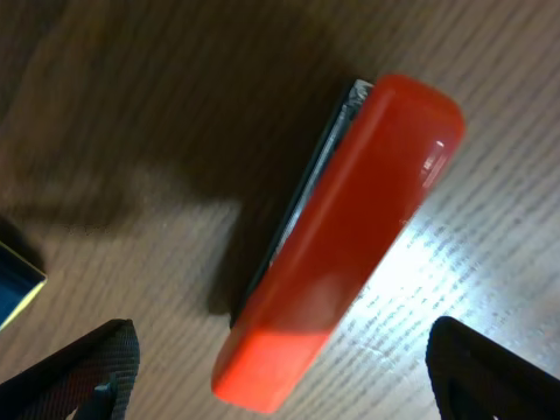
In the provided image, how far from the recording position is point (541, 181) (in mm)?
120

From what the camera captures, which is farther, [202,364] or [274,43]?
[202,364]

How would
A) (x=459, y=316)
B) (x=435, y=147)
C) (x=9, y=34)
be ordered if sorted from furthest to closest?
1. (x=459, y=316)
2. (x=9, y=34)
3. (x=435, y=147)

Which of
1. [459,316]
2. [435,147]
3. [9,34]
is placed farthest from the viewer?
[459,316]

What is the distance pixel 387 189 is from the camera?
0.078 meters

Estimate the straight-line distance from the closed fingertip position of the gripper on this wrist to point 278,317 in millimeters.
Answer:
7

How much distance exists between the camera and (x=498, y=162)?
4.65 inches

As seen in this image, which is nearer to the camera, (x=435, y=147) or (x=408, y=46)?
(x=435, y=147)

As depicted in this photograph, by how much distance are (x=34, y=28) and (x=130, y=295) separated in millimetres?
87

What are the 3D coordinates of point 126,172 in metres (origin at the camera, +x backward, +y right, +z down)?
(-0.118, -0.048, -0.012)

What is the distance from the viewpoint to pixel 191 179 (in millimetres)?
119

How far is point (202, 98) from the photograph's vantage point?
11.0 centimetres

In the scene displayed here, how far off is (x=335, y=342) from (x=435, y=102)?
99 mm

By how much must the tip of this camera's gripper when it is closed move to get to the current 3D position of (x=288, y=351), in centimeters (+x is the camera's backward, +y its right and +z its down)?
(-0.6, 0.3, 0.3)

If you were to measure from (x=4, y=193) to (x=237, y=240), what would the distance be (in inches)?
2.99

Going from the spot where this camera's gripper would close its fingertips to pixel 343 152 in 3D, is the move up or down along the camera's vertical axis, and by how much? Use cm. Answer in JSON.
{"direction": "up", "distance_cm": 4.6}

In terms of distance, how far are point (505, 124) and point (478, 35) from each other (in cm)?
2.8

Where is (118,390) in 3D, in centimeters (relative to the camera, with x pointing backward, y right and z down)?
(-8.6, -3.7, 4.1)

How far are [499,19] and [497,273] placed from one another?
0.268 feet

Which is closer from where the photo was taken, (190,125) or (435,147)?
(435,147)

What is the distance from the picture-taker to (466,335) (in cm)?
7.9

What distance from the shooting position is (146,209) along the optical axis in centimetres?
12.2

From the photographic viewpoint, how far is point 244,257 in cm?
12.9

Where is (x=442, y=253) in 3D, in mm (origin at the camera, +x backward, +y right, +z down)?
(-129, 56, 15)

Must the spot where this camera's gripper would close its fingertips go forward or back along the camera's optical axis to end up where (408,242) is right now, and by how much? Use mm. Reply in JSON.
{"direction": "forward", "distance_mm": 32}

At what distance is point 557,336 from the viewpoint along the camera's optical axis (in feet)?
0.464
